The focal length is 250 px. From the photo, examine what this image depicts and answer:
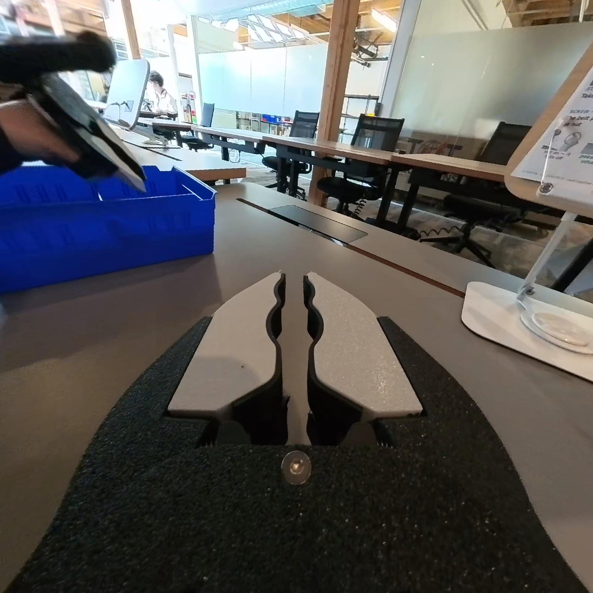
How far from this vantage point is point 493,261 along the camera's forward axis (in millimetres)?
2373

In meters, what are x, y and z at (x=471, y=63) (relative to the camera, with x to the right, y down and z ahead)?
(1.940, -2.580, 2.754)

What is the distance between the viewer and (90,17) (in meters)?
4.571

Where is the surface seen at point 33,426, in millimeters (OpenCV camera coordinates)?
(-196, 97, 185)

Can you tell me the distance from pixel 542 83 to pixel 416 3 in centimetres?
168.5

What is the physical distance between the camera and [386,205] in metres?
2.024

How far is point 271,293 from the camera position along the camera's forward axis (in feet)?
0.352

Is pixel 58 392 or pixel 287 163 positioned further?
pixel 287 163

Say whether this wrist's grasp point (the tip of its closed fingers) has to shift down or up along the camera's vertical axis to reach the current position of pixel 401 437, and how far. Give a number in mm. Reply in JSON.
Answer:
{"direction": "down", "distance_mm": 43}

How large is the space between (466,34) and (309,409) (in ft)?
14.015

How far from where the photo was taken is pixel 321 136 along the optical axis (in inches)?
108.13

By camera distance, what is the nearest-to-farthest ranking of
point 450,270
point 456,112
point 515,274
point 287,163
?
point 450,270 → point 515,274 → point 287,163 → point 456,112

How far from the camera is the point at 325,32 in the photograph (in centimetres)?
417.3

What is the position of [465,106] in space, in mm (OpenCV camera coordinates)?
(1984, -2231, 2925)

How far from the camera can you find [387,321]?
0.092 m

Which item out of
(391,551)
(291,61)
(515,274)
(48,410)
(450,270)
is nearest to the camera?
(391,551)

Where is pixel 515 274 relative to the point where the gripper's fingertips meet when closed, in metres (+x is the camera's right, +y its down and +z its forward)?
(1.933, -0.187, 2.049)

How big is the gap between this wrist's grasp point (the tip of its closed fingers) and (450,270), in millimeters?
445

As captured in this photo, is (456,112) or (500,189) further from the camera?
(456,112)

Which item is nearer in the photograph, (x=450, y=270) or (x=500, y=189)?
(x=450, y=270)

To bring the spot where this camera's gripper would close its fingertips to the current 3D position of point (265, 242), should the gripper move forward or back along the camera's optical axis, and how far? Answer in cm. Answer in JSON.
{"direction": "forward", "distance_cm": 34.8}

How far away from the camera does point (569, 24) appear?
2.260 m

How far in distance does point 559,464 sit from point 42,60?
24.16 inches

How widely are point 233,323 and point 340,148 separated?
7.140 feet

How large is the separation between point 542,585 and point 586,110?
1.561ft

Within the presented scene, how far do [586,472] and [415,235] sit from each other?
1.960 metres

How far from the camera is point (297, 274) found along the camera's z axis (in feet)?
1.331
